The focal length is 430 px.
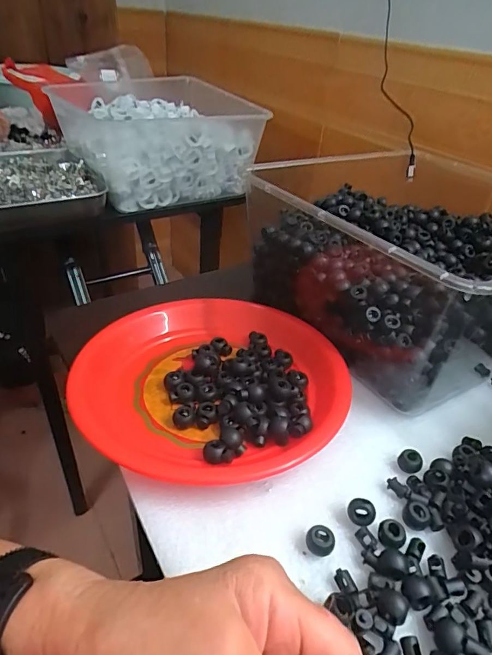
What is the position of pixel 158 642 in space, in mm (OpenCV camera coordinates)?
(-34, 122, 167)

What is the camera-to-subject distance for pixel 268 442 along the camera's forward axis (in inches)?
12.86

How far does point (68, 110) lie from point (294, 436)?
2.237 ft

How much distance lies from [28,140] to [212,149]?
1.379ft

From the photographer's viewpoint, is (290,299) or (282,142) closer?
(290,299)

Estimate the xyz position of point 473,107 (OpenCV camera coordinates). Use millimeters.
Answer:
(395, -383, 753)

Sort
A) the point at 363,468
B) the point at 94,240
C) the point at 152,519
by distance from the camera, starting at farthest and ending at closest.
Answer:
the point at 94,240 > the point at 363,468 > the point at 152,519

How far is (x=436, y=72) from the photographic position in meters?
0.73

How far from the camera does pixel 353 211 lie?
1.609 ft

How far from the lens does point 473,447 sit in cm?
33.8

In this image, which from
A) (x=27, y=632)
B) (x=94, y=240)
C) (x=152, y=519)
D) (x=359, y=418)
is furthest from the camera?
(x=94, y=240)

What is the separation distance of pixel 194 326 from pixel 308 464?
0.19 metres

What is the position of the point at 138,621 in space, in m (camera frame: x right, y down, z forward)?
(-0.043, 0.118, 0.174)

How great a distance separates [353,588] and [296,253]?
28.7cm

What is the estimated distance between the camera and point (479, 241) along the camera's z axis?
0.48 m

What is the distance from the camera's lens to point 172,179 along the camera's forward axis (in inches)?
27.47

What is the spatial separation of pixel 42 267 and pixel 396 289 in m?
0.70

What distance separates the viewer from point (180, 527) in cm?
28.2

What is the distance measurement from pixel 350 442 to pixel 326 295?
0.14 meters

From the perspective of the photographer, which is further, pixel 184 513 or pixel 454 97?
pixel 454 97

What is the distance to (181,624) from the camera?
170mm

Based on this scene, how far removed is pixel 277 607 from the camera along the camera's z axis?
18.2 centimetres

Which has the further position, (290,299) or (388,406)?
(290,299)
